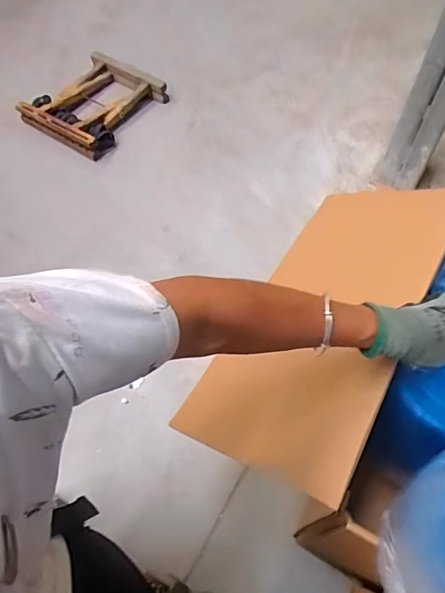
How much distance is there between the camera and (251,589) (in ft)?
2.51

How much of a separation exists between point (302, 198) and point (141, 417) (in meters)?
0.69

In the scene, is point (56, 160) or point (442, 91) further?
point (56, 160)

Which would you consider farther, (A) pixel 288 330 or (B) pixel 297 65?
(B) pixel 297 65

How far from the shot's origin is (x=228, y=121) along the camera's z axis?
138.1 centimetres

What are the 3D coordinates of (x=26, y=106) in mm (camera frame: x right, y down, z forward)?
(-575, -560, 1333)

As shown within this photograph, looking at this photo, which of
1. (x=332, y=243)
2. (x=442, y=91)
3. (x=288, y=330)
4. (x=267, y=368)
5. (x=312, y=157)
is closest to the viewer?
(x=288, y=330)

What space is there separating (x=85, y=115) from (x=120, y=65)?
0.23 m

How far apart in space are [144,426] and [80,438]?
0.403ft

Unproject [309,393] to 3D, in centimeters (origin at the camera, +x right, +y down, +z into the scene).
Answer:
(10.4, 11.6, 53.9)

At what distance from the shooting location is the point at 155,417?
0.93 metres

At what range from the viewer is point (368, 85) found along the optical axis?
144.1 centimetres

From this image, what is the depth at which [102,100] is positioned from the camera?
55.17 inches

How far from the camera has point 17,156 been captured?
138.8 cm

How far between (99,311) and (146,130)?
1.17 m

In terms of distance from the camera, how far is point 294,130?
133.7 centimetres

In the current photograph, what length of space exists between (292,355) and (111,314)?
340mm

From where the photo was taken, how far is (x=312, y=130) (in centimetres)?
132.7

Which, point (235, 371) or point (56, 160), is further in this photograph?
point (56, 160)

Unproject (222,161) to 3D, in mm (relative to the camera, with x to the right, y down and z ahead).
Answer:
(0, -399, 1320)

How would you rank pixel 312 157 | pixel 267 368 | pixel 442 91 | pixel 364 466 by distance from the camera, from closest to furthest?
pixel 267 368 → pixel 364 466 → pixel 442 91 → pixel 312 157

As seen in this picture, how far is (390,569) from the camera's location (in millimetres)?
405

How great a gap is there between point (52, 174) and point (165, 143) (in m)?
0.35
